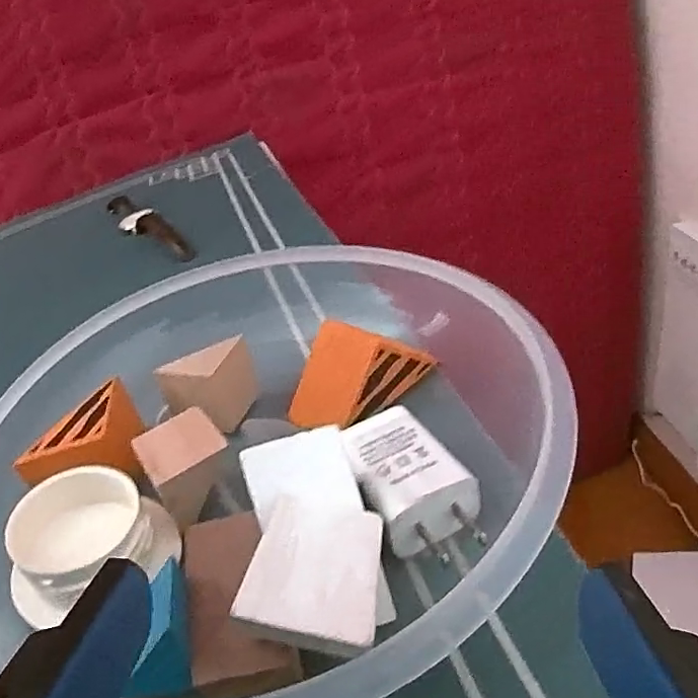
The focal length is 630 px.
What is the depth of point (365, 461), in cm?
19.2
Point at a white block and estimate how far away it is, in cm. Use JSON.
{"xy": [315, 570], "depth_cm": 14.0}
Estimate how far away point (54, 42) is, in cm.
49.9
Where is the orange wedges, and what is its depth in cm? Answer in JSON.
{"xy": [82, 434], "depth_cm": 21.7}
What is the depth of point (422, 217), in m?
0.713
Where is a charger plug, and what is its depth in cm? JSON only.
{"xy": [411, 479], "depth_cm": 18.2}
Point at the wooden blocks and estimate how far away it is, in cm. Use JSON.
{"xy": [209, 378], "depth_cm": 22.5}
